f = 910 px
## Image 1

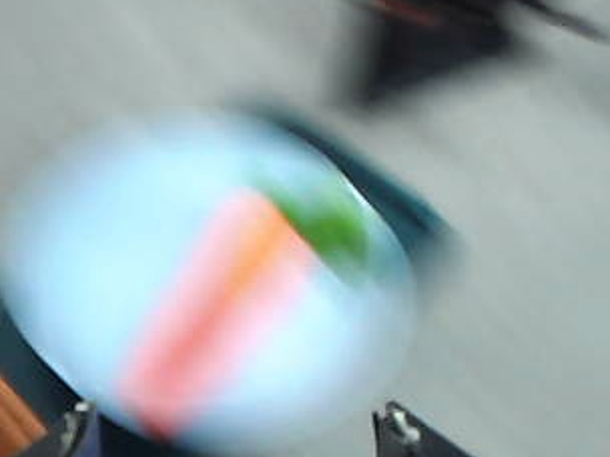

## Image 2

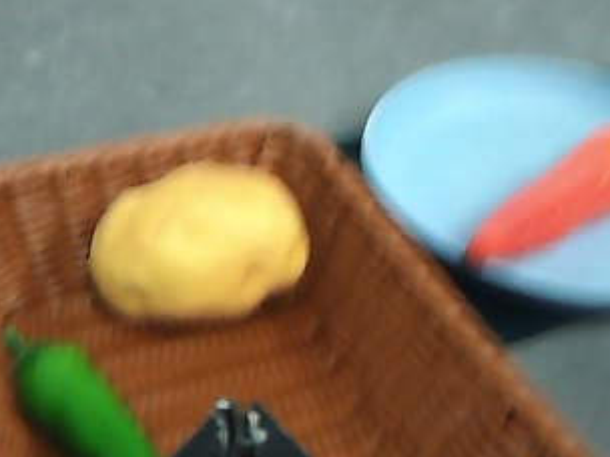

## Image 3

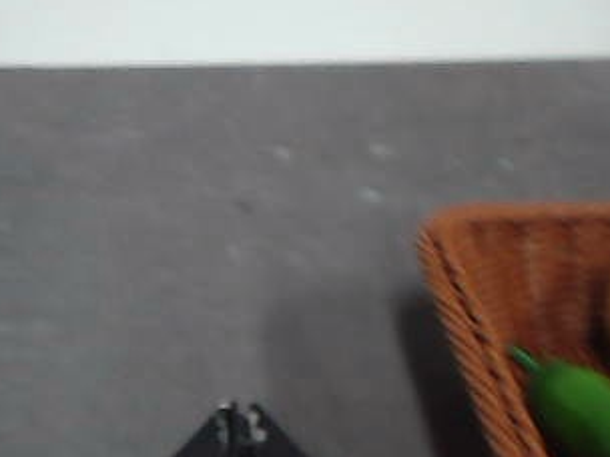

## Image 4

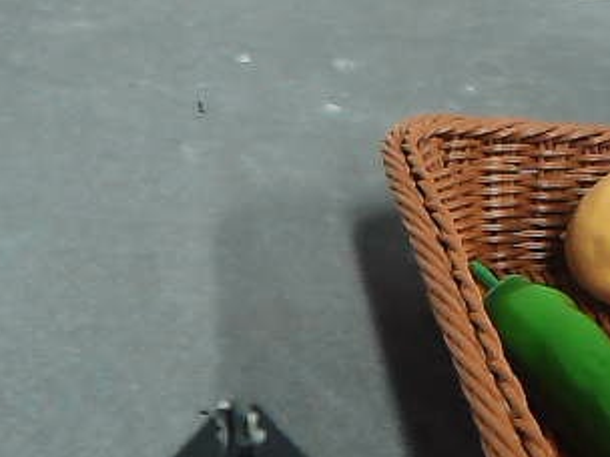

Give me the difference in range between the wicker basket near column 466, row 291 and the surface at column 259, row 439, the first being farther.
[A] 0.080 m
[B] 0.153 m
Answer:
[B]
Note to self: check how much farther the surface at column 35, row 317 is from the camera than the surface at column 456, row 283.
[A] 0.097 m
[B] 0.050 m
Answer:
[B]
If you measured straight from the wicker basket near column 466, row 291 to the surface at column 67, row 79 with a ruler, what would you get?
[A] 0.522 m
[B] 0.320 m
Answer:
[B]
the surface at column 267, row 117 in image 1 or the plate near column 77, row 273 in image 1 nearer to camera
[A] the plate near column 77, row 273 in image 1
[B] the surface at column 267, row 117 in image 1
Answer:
[A]
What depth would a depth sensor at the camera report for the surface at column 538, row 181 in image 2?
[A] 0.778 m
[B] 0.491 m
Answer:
[B]
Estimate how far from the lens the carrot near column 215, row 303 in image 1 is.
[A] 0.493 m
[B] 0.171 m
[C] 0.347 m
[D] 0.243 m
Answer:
[A]
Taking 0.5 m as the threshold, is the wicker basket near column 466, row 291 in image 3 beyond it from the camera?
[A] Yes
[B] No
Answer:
[B]
